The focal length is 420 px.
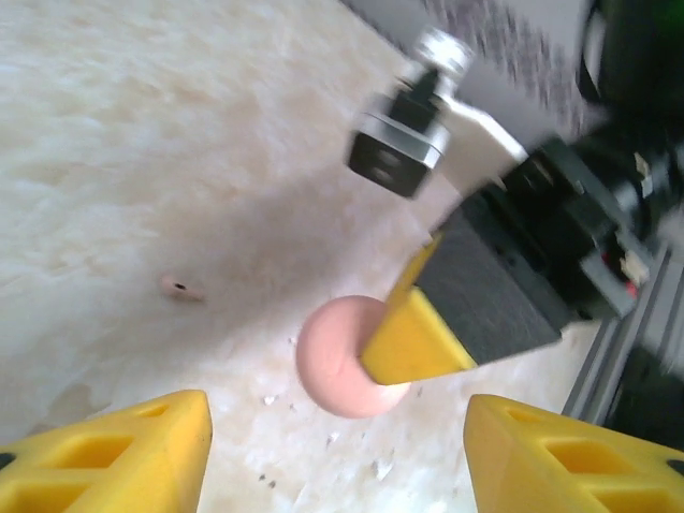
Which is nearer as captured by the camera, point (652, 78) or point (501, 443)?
point (501, 443)

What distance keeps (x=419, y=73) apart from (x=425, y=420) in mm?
264

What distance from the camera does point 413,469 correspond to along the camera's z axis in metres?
0.317

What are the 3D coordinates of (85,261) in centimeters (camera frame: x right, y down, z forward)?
(-19.4, 0.4, 31.3)

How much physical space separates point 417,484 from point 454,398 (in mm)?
79

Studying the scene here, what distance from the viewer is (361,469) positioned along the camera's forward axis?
11.96 inches

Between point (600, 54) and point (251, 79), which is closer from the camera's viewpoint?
point (600, 54)

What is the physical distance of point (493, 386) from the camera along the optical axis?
0.379 m

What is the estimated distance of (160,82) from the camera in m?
0.435

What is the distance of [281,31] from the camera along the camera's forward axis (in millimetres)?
556

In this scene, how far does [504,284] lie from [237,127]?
365mm

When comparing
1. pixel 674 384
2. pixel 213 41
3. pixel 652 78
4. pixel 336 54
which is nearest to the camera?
pixel 652 78

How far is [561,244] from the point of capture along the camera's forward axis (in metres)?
0.151

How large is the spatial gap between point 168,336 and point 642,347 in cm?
49.0

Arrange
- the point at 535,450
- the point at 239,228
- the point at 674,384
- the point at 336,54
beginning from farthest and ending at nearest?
the point at 336,54, the point at 674,384, the point at 239,228, the point at 535,450

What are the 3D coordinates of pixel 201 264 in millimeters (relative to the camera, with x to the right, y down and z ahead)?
(-116, 7, 345)

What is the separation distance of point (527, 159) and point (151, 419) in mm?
146

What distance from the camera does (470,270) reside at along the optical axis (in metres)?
0.149

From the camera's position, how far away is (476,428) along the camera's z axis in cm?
8.7

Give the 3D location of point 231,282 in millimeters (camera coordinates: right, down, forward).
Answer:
(-91, 22, 346)

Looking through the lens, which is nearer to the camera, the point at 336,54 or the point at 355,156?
the point at 355,156

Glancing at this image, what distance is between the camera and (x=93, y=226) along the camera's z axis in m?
0.330

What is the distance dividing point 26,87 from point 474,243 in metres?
0.429
